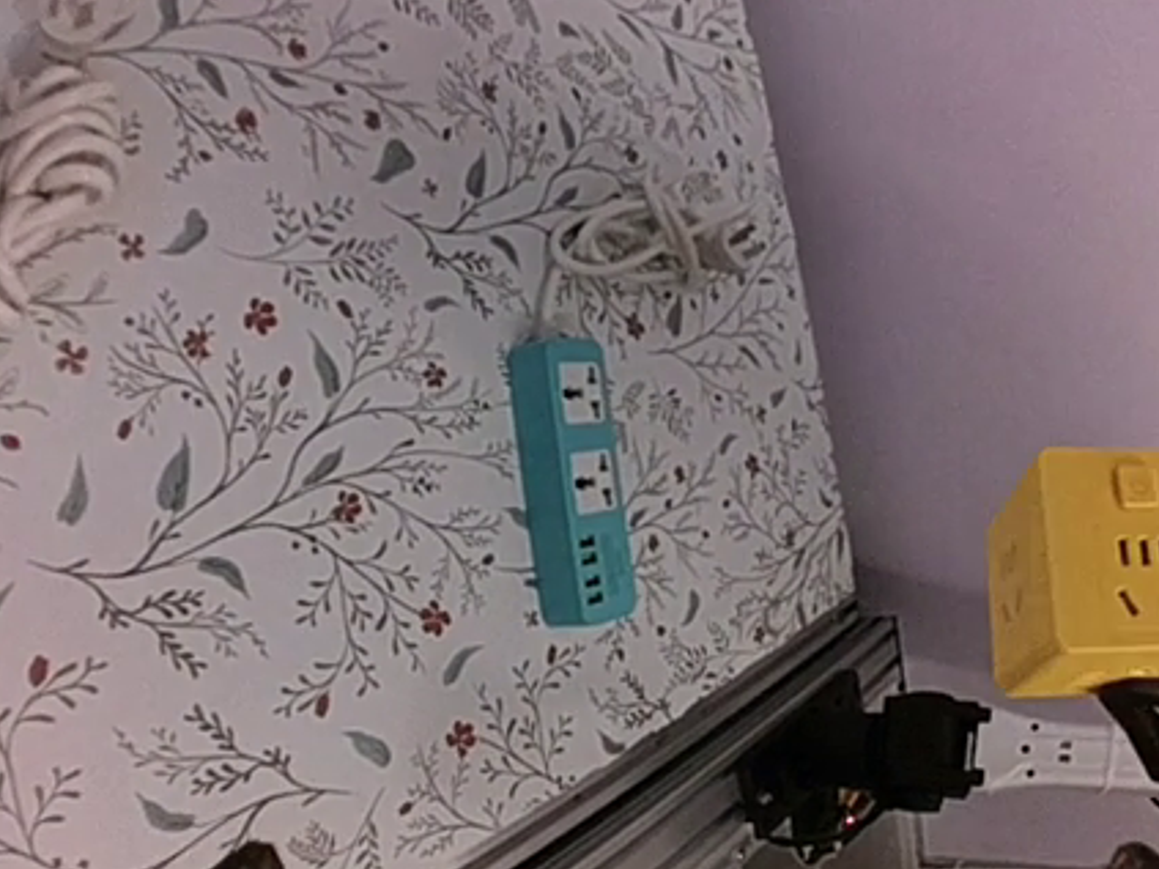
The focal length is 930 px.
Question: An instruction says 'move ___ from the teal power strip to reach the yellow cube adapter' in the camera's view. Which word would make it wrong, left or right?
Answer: left

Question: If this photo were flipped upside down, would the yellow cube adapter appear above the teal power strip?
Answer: yes

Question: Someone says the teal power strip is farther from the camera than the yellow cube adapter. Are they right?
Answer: yes

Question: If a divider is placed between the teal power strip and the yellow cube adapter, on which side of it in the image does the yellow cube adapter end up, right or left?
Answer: right

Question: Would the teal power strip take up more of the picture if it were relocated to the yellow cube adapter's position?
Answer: yes

